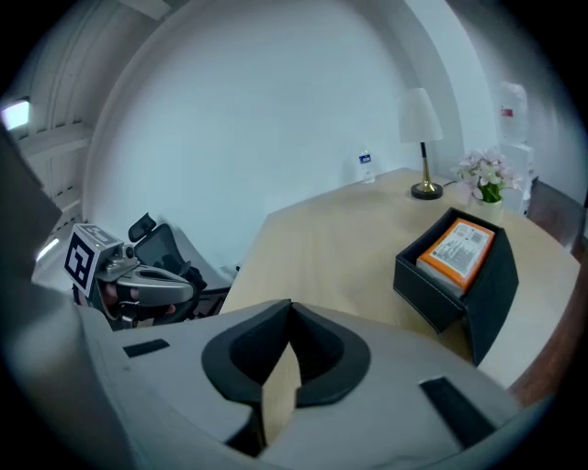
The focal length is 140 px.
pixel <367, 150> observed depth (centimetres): 71.0
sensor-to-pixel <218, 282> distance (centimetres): 139.3
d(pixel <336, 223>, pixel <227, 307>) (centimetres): 46.6
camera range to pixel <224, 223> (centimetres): 101.8
